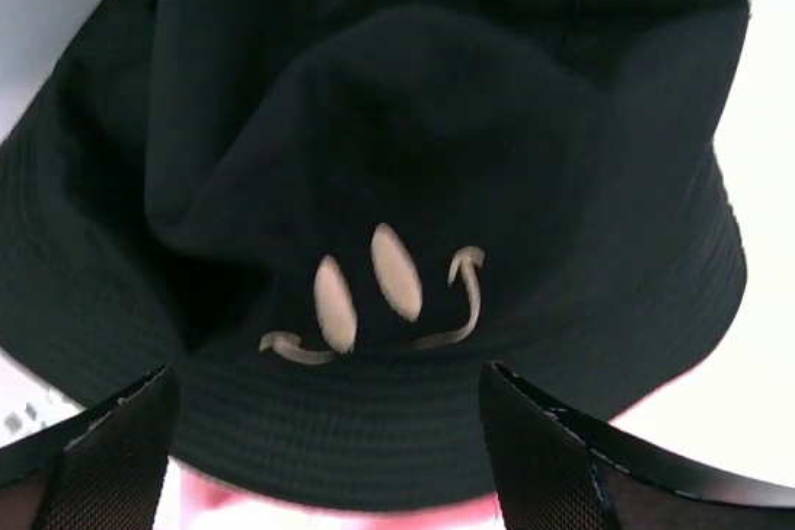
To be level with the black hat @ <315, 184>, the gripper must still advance 0.8 inches.
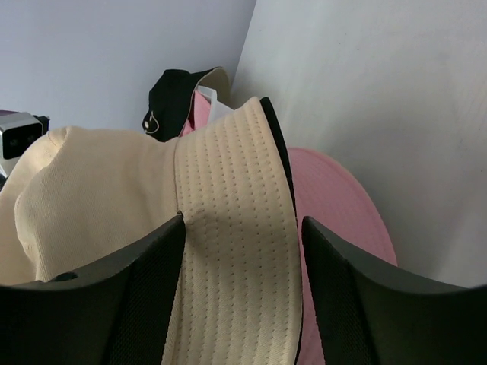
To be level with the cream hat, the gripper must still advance 0.5 inches.
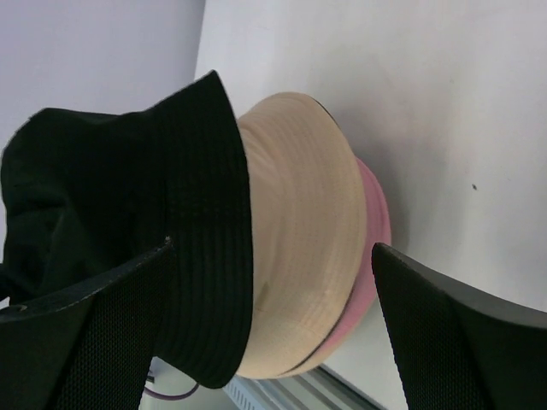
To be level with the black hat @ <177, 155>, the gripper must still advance 3.3 inches.
